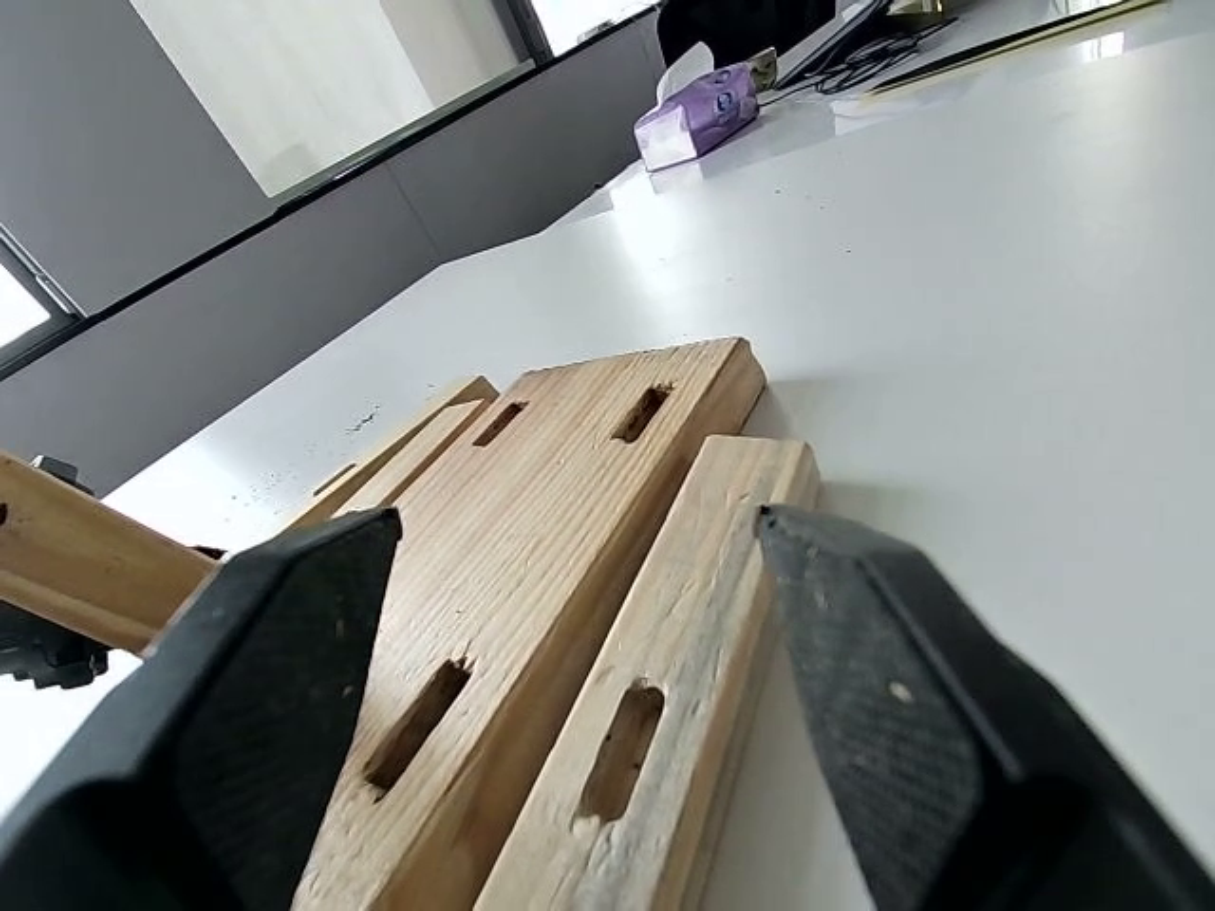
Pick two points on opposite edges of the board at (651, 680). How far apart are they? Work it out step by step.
Actual size ≈ 3.7 cm
Endpoints: (600, 655), (745, 726)
Size in the image = √((745 - 600)² + (726 - 655)²) = 161 px
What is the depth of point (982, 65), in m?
0.46
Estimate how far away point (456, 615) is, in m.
0.18
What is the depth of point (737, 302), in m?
0.32
